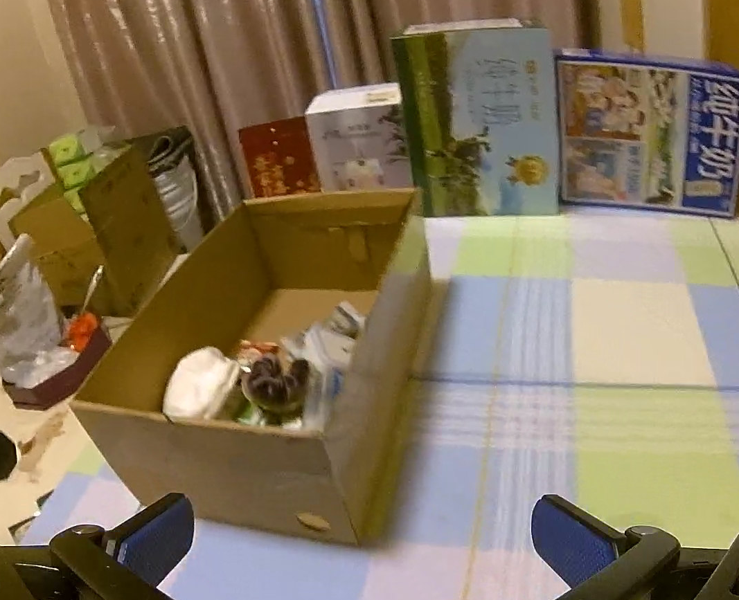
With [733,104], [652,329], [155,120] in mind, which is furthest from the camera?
[155,120]

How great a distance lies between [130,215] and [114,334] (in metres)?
0.358

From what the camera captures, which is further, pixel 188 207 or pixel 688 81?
pixel 188 207

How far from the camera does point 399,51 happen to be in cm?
61.2

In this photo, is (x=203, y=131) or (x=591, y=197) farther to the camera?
(x=203, y=131)

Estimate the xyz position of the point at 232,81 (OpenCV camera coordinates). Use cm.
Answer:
(-45.4, -75.3, 160.8)

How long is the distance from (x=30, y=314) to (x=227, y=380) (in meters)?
0.958

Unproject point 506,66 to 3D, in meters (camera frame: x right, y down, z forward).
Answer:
(0.172, -0.302, 0.598)

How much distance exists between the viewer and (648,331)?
0.487 meters

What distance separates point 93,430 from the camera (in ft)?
1.141

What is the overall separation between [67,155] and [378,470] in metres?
1.447

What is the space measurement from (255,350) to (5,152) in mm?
1679

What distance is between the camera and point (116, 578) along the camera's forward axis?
6.5 cm

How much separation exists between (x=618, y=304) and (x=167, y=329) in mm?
472

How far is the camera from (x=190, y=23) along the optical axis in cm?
149.6

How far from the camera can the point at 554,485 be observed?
1.202 feet

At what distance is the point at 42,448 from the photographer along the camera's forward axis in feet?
2.915

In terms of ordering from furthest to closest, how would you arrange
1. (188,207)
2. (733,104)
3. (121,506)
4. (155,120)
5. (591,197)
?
1. (155,120)
2. (188,207)
3. (591,197)
4. (733,104)
5. (121,506)

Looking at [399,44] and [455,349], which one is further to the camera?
[399,44]

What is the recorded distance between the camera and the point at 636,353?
18.35 inches

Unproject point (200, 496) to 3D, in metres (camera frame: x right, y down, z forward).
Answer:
(-0.130, 0.147, 0.360)

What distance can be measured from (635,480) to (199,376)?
381 mm

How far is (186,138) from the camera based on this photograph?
1642mm
